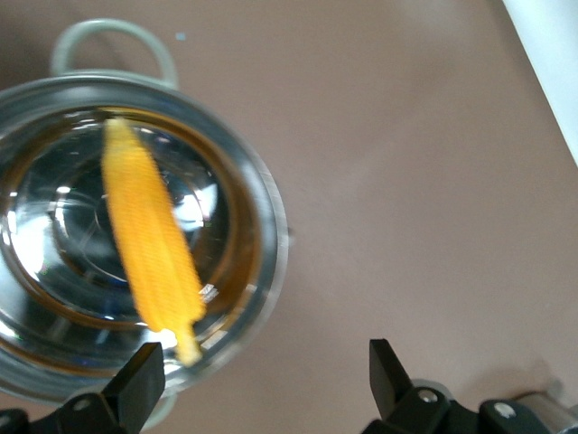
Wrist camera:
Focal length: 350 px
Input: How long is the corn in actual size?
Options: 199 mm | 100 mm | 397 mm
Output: 199 mm
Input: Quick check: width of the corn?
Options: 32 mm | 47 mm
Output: 47 mm
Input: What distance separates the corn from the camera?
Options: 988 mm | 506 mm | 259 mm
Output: 259 mm
